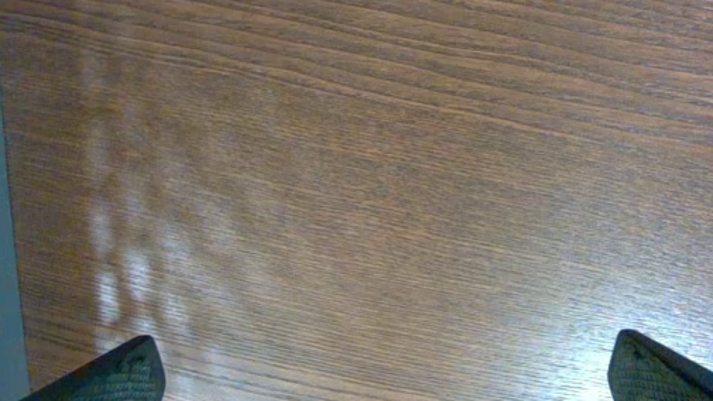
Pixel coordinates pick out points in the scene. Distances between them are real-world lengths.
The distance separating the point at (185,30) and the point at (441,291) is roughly 161 millimeters.
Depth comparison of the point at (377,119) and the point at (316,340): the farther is the point at (316,340).
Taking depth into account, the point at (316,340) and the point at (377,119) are 114 millimeters apart.
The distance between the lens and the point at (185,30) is 203 millimeters.
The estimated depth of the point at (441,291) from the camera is 208 millimeters.
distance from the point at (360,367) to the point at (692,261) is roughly 156 millimeters
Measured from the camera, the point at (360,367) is 229 millimeters away.
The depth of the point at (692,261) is 178 millimeters.
